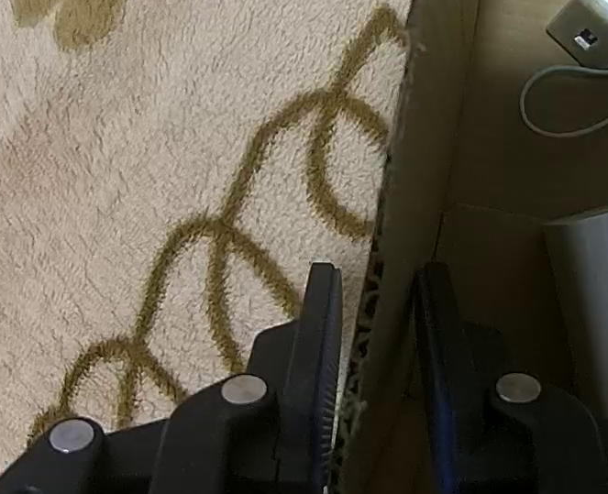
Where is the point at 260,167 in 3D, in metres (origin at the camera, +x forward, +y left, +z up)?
(0.195, 0.015, 0.027)

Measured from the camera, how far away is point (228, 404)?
0.263ft

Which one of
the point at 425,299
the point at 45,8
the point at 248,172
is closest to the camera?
the point at 425,299

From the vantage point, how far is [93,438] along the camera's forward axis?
75mm

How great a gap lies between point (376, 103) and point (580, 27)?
7.2 centimetres

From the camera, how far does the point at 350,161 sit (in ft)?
0.612

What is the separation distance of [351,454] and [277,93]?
5.43 inches

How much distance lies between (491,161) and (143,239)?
0.415 feet

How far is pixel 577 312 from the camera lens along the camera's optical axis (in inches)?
4.95

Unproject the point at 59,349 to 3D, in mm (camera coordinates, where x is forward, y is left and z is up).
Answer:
(216, 100, -45)

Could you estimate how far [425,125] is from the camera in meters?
0.098

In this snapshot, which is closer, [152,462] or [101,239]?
[152,462]

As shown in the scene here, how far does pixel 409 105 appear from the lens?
0.263 ft

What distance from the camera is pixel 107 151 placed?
211 mm

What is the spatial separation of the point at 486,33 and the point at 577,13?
0.133ft

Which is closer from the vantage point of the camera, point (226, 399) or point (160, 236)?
point (226, 399)

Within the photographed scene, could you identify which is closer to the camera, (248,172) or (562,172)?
(562,172)

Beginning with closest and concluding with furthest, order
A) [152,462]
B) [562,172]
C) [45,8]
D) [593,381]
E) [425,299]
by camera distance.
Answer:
[152,462]
[425,299]
[593,381]
[562,172]
[45,8]

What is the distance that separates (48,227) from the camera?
0.219 metres

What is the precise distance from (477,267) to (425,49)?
0.105m

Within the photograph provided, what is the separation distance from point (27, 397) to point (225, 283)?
0.364 feet

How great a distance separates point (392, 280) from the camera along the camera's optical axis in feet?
0.306

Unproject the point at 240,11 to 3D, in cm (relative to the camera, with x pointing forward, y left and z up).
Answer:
(19.7, 2.5, 8.6)
